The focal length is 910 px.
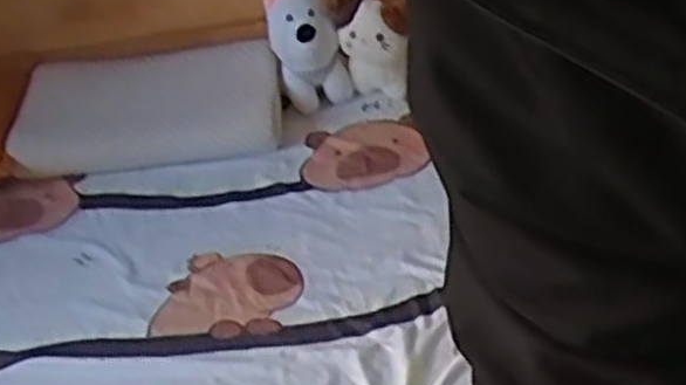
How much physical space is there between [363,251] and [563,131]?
41.13 inches

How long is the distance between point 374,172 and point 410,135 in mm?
105

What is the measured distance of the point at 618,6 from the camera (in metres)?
0.174

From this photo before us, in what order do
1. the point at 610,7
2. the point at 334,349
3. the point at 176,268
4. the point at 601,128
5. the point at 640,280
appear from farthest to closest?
the point at 176,268, the point at 334,349, the point at 640,280, the point at 601,128, the point at 610,7

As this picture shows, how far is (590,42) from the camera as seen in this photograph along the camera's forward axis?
17.4 cm

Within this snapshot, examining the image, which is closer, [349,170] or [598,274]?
[598,274]

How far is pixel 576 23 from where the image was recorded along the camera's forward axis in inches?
6.91

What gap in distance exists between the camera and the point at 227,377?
1.128 meters

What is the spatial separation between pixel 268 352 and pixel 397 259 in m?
0.221

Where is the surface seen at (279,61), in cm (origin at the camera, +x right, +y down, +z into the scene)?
(-11.3, -23.3, 161.8)

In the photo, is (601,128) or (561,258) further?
(561,258)

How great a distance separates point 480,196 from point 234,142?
1.291m

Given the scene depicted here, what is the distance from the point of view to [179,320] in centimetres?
122.0

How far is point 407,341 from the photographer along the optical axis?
3.648 feet

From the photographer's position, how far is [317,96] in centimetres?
158.5

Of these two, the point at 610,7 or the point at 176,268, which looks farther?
the point at 176,268

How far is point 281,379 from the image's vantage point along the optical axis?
3.668 ft

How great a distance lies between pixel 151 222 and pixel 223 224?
10.7 centimetres

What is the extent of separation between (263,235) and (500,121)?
111.7cm

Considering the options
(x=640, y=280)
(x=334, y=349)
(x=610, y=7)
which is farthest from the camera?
(x=334, y=349)

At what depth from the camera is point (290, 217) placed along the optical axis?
137.5 cm

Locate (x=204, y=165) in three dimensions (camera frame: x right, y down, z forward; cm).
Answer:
(-22.8, -4.5, 150.8)

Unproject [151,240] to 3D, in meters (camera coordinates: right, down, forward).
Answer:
(-0.282, 0.071, 1.359)
